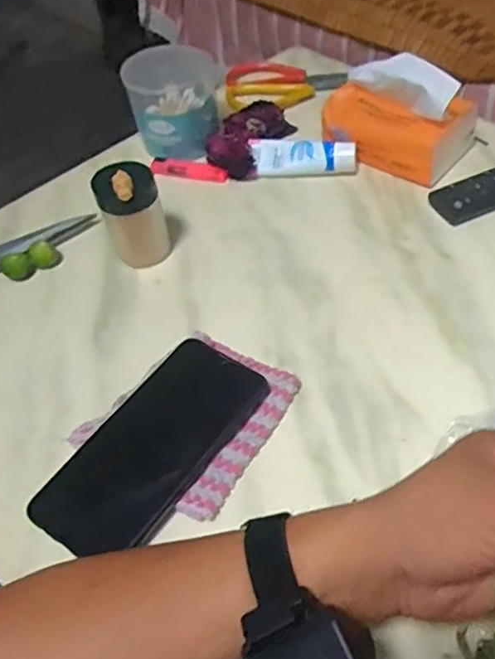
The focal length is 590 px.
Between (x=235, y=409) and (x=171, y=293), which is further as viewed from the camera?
(x=171, y=293)

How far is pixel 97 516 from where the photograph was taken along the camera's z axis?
0.38 metres

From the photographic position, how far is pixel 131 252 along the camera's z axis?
0.55 m

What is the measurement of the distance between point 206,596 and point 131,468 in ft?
0.47

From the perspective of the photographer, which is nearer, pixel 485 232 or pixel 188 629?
pixel 188 629

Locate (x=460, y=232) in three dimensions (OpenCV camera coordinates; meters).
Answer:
(0.199, -0.089, 0.535)

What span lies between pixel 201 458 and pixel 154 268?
208 mm

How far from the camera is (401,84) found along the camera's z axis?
1.856 feet

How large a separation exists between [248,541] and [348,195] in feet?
1.32

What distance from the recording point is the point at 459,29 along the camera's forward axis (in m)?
1.08

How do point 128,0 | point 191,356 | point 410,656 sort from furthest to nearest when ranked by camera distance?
point 128,0
point 191,356
point 410,656

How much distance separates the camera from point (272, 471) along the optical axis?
1.319 ft

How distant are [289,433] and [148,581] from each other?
0.16 m

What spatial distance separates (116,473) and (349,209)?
33.8cm

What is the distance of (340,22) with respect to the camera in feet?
4.04

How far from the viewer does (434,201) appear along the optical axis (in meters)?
0.56

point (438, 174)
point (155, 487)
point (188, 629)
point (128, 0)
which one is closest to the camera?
point (188, 629)

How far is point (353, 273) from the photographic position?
0.52 m

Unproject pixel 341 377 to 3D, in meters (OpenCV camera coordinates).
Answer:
(0.073, 0.038, 0.442)

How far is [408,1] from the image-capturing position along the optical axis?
45.36 inches

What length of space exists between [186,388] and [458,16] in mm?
1012

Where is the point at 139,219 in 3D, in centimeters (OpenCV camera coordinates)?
(-9.4, -9.7, 55.8)

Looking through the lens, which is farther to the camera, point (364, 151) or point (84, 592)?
point (364, 151)
